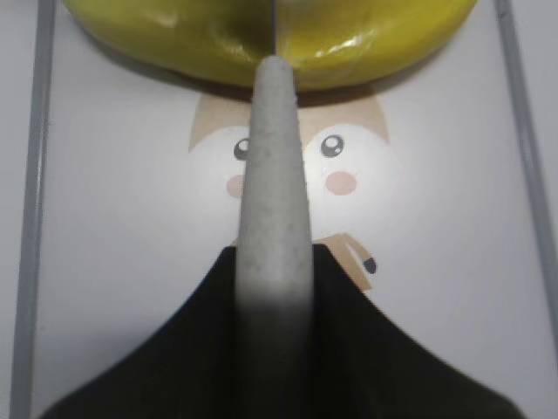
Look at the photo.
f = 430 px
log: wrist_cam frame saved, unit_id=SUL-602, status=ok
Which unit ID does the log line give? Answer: The log line gives the unit ID as SUL-602.
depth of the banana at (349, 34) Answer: 16.7 centimeters from the camera.
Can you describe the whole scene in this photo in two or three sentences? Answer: A pale grey, handle-like rod runs up the middle of the view, with dark gripper parts around its lower end. Behind it is a white surface with grey edges and a cartoon animal face printed on it. A shiny, curved yellow object lies across the top.
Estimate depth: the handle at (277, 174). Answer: The depth is 10.1 centimeters.
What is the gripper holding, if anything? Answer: A pale grey handle
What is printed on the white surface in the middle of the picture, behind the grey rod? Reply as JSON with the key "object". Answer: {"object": "cartoon animal face"}
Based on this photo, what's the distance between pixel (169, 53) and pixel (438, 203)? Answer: roughly 12.8 centimeters
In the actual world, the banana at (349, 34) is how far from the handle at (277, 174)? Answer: Straight line: 9.2 centimeters.
